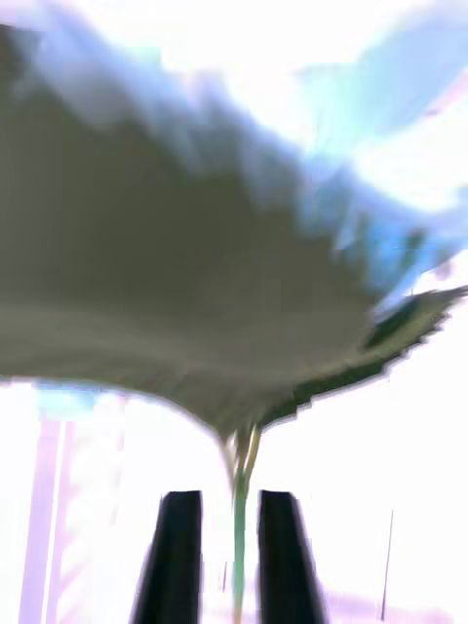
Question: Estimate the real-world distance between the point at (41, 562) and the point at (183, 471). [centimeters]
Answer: 10.4

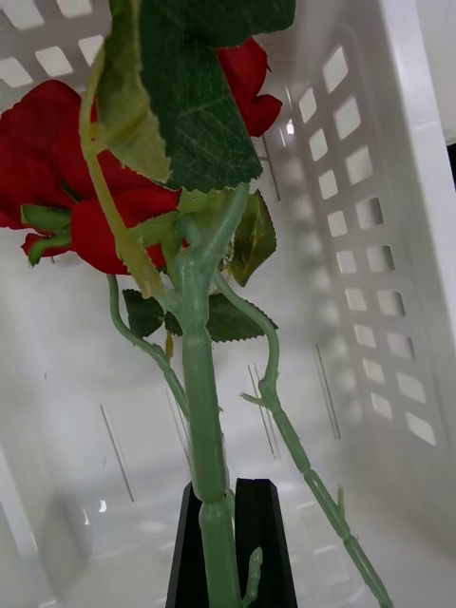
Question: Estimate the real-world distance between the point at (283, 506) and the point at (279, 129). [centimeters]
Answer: 26.4

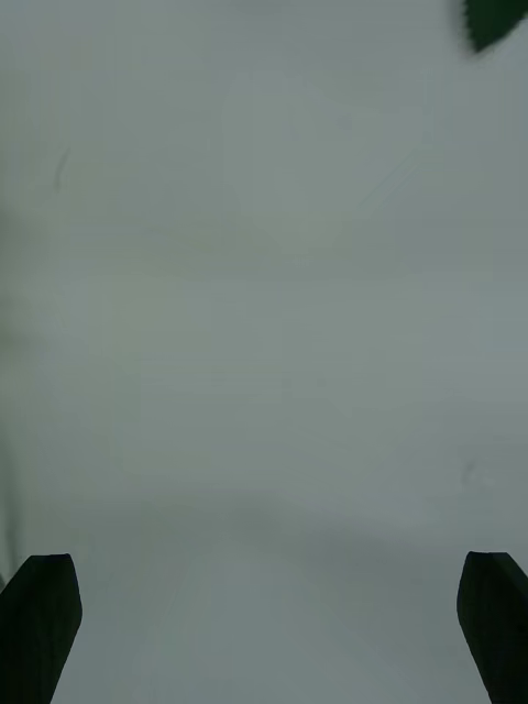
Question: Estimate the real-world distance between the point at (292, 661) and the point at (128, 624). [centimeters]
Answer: 8.8

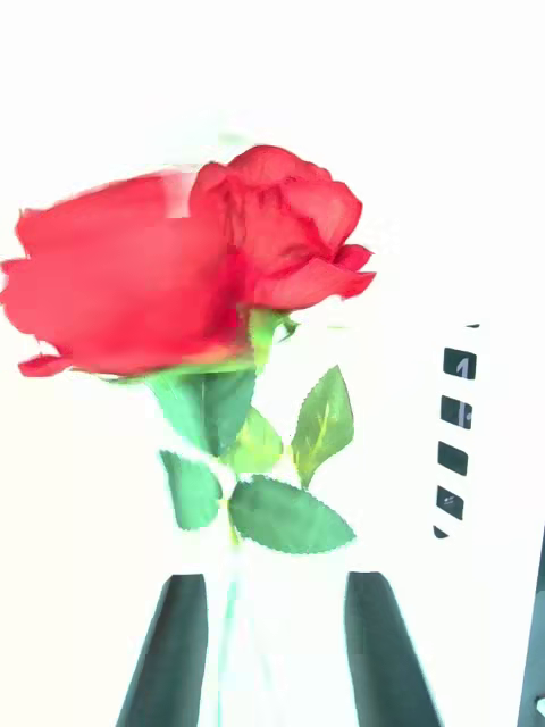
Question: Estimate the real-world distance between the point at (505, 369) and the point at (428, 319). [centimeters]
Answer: 4.8

